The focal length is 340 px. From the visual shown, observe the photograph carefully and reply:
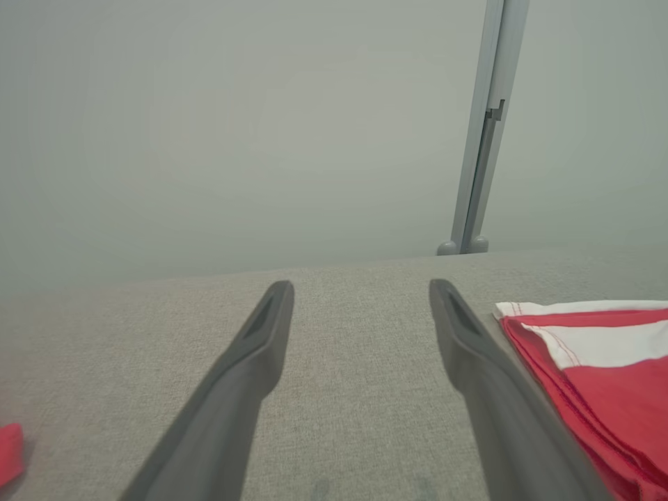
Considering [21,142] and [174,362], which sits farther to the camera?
[21,142]

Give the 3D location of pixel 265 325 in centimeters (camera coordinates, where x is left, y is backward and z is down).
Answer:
(1.6, -8.4, 1.9)

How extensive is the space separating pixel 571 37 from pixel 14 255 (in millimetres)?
983

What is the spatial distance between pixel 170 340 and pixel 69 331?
0.307ft

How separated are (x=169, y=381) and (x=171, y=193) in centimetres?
42.0

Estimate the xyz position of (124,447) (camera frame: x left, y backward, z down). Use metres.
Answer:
(0.111, -0.183, 0.104)

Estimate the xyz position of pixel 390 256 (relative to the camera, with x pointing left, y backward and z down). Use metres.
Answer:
(-0.114, -0.684, 0.013)

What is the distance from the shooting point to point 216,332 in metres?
0.266

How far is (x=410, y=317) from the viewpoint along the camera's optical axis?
0.268 m

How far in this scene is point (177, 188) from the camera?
22.47 inches

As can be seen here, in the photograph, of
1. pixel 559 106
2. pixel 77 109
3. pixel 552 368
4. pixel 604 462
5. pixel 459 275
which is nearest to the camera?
pixel 604 462

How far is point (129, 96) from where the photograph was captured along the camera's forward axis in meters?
0.506

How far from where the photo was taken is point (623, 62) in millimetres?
553

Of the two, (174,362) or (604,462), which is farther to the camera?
(174,362)

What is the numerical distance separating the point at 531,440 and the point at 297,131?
55.4cm

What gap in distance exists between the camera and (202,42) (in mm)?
487

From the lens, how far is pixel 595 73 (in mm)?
560

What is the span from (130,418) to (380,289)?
0.206m

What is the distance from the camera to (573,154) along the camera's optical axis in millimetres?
625

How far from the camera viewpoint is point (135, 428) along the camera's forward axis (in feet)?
0.631

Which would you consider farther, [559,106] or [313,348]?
[559,106]

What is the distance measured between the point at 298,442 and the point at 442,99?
554mm

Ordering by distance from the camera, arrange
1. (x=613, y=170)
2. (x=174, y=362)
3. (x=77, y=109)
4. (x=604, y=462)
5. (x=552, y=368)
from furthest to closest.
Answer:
(x=613, y=170), (x=77, y=109), (x=174, y=362), (x=552, y=368), (x=604, y=462)
